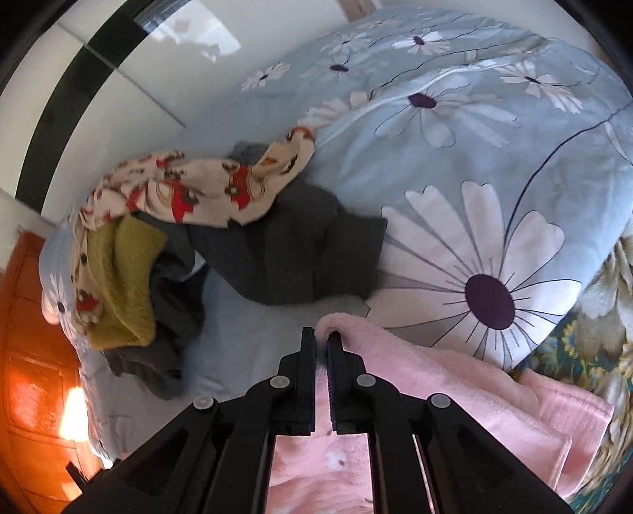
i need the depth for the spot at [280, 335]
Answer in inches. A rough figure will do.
It's roughly 9 inches from the lens.
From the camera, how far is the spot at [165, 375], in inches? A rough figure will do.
I'd estimate 10 inches.
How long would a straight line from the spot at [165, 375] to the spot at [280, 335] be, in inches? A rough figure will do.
It's about 7 inches.
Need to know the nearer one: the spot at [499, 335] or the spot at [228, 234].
The spot at [499, 335] is closer.
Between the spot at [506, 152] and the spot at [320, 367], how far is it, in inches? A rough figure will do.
Roughly 10 inches in a straight line.
